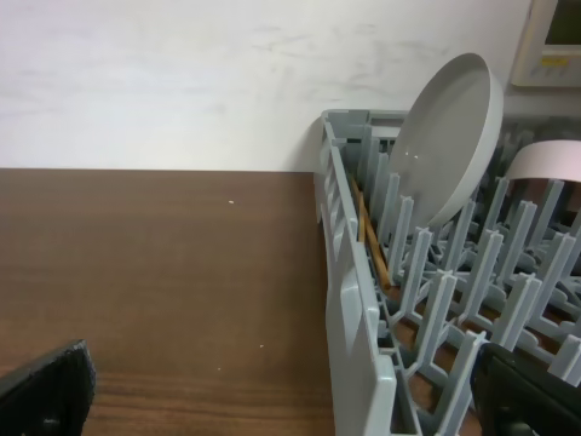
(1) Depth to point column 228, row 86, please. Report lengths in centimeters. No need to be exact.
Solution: 55
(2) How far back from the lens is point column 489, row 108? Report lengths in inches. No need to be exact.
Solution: 12
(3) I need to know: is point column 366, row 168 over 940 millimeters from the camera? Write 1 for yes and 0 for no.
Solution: 0
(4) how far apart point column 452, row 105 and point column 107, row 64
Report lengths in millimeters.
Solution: 451
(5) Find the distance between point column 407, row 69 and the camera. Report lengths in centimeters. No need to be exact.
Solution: 55
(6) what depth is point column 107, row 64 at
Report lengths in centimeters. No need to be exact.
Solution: 53
